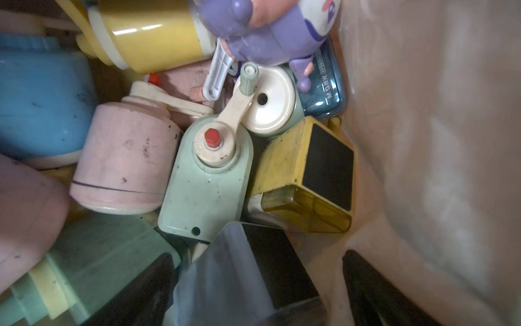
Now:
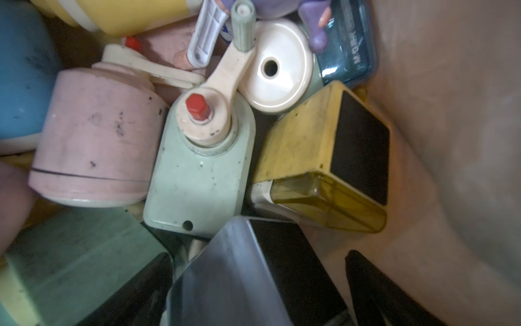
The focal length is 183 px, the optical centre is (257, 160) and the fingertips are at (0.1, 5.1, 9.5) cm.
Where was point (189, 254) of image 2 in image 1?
[193, 255]
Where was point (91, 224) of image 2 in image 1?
[113, 228]
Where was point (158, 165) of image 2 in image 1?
[172, 180]
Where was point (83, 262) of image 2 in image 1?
[109, 258]
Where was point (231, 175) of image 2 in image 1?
[233, 190]
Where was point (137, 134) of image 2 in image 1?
[159, 156]
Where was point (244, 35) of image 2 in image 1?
[249, 85]
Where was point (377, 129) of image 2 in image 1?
[343, 152]
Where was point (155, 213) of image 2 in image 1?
[168, 220]
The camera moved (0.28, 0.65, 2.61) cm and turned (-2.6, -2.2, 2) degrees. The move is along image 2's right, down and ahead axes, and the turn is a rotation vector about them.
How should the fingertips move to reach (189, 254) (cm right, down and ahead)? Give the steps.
In image 1: (193, 255)
Lens distortion: small
Corrected for the turn = (193, 255) rotated by (2.6, 2.2, -2) degrees = (205, 246)
Parallax in x = 205 - 189 = 16 px
Pixels from centre = 205 - 257 = -52 px
Depth = (focal length * move right - pixels from centre * move ahead) / parallax = (183 * 0.28 - (-52) * 2.61) / 16 = (51.24 - (-135.72)) / 16 = 186.96 / 16 = 11.7 cm
Right of the camera: about -4.3 cm
Down from the camera: about 5.6 cm
Offset = (right, down, depth) - fingertips = (-4.3, 5.6, 11.7) - (0.1, 5.1, 9.5) = (-4.4, 0.5, 2.2) cm
Would closing now pinch that exact spot? no
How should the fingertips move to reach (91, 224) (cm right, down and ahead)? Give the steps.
In image 1: (113, 228)
Lens distortion: small
Corrected for the turn = (113, 228) rotated by (2.6, 2.2, -2) degrees = (128, 222)
Parallax in x = 128 - 91 = 37 px
Pixels from centre = 128 - 257 = -129 px
Depth = (focal length * move right - pixels from centre * move ahead) / parallax = (183 * 0.28 - (-129) * 2.61) / 37 = (51.24 - (-336.69)) / 37 = 387.93 / 37 = 10.5 cm
Right of the camera: about -9.5 cm
Down from the camera: about 3.5 cm
Offset = (right, down, depth) - fingertips = (-9.5, 3.5, 10.5) - (0.1, 5.1, 9.5) = (-9.6, -1.6, 1.0) cm
Would closing now pinch that exact spot? no
